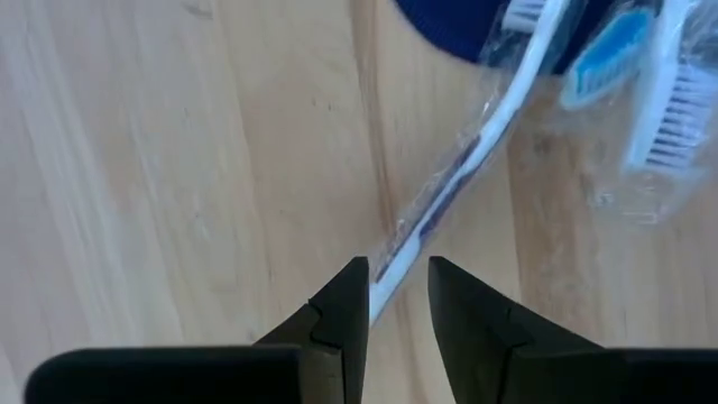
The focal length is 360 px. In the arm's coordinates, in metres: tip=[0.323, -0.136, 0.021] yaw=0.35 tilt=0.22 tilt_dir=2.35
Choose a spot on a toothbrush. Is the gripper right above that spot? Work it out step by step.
Toothbrush: pixel (607, 63)
Spot straight below the gripper: (395, 253)
Error right in the picture ~ 0.063 m
Error up in the picture ~ 0.061 m
Picture right, in the arm's axes = (cos(yaw), sin(yaw)) = (cos(0.35), sin(0.35)) = (0.939, 0.343)
Picture up, in the arm's axes = (-sin(yaw), cos(yaw)) = (-0.343, 0.939)
Move = error right * picture right + error up * picture up = 0.063 * (0.939, 0.343) + 0.061 * (-0.343, 0.939) = (0.038, 0.079) m
Goal = tip + move = (0.323, -0.136) + (0.038, 0.079) = (0.361, -0.057) m
Length of the move = sqrt(0.038**2 + 0.079**2) = 0.088 m
Lined up (within 0.02 m)? 0.088 >= 0.02, so no
